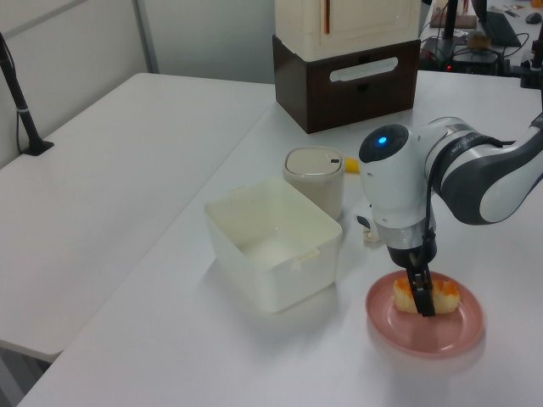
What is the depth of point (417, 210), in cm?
73.2
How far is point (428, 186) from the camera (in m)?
0.742
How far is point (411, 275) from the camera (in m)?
0.820
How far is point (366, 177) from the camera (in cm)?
70.6
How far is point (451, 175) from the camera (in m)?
0.662
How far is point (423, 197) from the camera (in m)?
0.735
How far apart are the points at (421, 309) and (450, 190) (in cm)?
25.4
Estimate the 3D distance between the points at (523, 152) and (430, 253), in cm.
22.8
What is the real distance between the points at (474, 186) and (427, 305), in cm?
27.3
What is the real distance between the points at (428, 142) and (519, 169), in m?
0.121
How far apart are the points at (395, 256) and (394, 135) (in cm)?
21.4
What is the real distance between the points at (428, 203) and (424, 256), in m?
0.094
